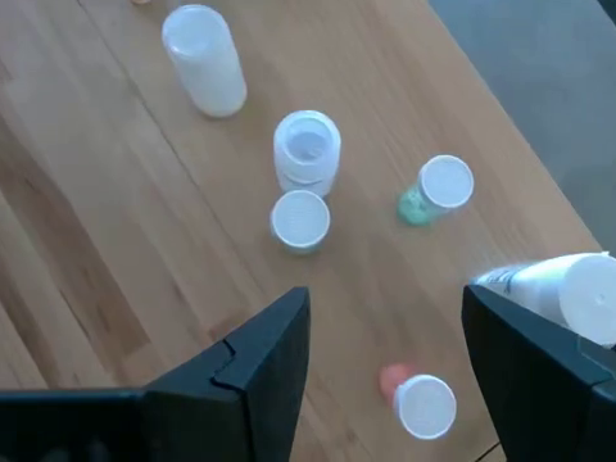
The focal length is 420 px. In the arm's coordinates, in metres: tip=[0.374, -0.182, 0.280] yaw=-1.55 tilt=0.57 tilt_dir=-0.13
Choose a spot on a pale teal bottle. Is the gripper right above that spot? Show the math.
Pale teal bottle: pixel (440, 193)
Spot straight below the gripper: (349, 311)
Offset right in the picture ≈ 0.038 m
Offset up in the picture ≈ 0.054 m
Picture right, in the arm's axes = (cos(yaw), sin(yaw)) = (cos(-1.55), sin(-1.55)) = (0.021, -1.000)
Picture up, in the arm's axes = (-sin(yaw), cos(yaw)) = (1.000, 0.021)
Move = offset right * picture right + offset up * picture up = 0.038 * (0.021, -1.000) + 0.054 * (1.000, 0.021) = (0.055, -0.037) m
Goal = tip + move = (0.374, -0.182) + (0.055, -0.037) = (0.429, -0.219) m
Distance to move = sqrt(0.055^2 + (-0.037)^2) = 0.066 m
Lined up (within 0.02 m)? 0.066 >= 0.02, so no
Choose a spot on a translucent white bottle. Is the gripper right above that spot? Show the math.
Translucent white bottle: pixel (307, 135)
Spot straight below the gripper: (349, 311)
Offset right in the picture ≈ -0.025 m
Offset up in the picture ≈ 0.082 m
Picture right, in the arm's axes = (cos(yaw), sin(yaw)) = (cos(-1.55), sin(-1.55)) = (0.021, -1.000)
Picture up, in the arm's axes = (-sin(yaw), cos(yaw)) = (1.000, 0.021)
Move = offset right * picture right + offset up * picture up = -0.025 * (0.021, -1.000) + 0.082 * (1.000, 0.021) = (0.081, 0.027) m
Goal = tip + move = (0.374, -0.182) + (0.081, 0.027) = (0.455, -0.155) m
Distance to move = sqrt(0.081^2 + 0.027^2) = 0.085 m
Lined up (within 0.02 m)? 0.085 >= 0.02, so no
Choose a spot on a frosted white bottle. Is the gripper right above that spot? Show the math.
Frosted white bottle: pixel (198, 40)
Spot straight below the gripper: (349, 311)
Offset right in the picture ≈ -0.078 m
Offset up in the picture ≈ 0.126 m
Picture right, in the arm's axes = (cos(yaw), sin(yaw)) = (cos(-1.55), sin(-1.55)) = (0.021, -1.000)
Picture up, in the arm's axes = (-sin(yaw), cos(yaw)) = (1.000, 0.021)
Move = offset right * picture right + offset up * picture up = -0.078 * (0.021, -1.000) + 0.126 * (1.000, 0.021) = (0.124, 0.081) m
Goal = tip + move = (0.374, -0.182) + (0.124, 0.081) = (0.498, -0.101) m
Distance to move = sqrt(0.124^2 + 0.081^2) = 0.148 m
Lined up (within 0.02 m)? 0.148 >= 0.02, so no
